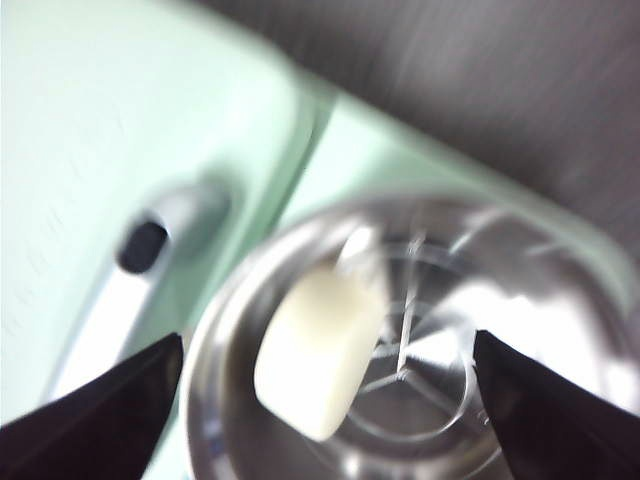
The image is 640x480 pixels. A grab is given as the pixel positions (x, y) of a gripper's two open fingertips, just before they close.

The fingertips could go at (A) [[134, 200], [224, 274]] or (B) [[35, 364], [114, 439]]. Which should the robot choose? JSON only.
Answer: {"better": "A", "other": "off_balance"}

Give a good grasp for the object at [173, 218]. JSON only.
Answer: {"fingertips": [[110, 222], [196, 335]]}

